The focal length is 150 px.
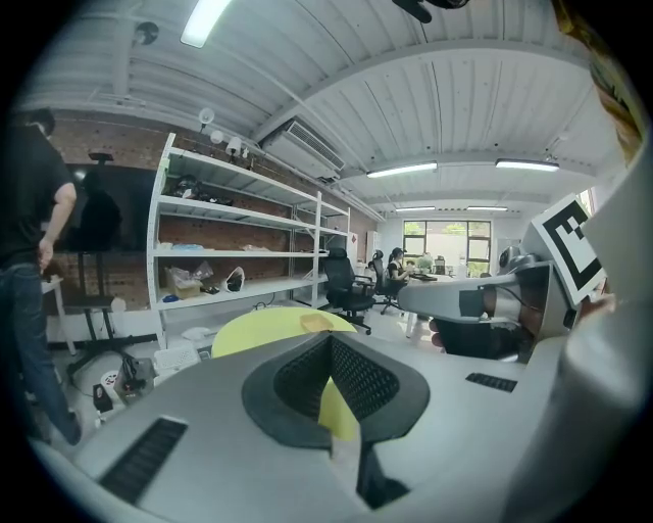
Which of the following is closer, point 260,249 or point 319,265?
point 260,249

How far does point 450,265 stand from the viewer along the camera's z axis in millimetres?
5035

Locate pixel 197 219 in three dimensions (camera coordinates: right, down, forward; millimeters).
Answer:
(-1547, -467, 1528)

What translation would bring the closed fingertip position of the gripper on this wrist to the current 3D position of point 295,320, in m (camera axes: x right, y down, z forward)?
(-0.161, 0.267, 0.640)

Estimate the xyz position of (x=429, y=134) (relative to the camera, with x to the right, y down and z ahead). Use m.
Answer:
(1.550, -1.848, 1.680)

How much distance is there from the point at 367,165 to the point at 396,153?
2.148 feet

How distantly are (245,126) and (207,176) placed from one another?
1115mm

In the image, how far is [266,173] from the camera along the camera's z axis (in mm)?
2240

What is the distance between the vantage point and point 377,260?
2.886 m

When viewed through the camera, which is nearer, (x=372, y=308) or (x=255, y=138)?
(x=255, y=138)

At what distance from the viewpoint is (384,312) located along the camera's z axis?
2.644 m

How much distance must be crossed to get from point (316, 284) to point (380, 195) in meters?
3.727

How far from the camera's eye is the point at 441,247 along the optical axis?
526.3 centimetres

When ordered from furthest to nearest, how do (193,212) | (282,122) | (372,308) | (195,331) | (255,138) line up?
(372,308) > (255,138) > (282,122) > (193,212) > (195,331)

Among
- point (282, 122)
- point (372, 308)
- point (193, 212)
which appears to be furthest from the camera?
point (372, 308)

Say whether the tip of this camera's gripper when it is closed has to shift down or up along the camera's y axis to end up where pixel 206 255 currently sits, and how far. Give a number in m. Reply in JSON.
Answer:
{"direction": "up", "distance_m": 0.069}

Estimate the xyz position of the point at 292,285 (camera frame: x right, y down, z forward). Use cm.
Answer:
(-44.9, 37.8, 205.0)

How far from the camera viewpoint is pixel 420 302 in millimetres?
114

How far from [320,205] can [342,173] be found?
4.673 feet

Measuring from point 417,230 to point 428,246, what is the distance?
0.785 m

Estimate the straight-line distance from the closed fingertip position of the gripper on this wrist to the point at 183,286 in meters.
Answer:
1.478

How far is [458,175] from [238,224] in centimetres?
437.3

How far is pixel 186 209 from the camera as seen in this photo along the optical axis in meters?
1.196

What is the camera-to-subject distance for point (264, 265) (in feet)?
7.776

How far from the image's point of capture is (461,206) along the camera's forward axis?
13.620 feet

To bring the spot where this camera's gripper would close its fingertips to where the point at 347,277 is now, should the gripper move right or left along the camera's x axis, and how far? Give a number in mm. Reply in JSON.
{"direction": "right", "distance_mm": 324}

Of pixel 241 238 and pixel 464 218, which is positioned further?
pixel 464 218
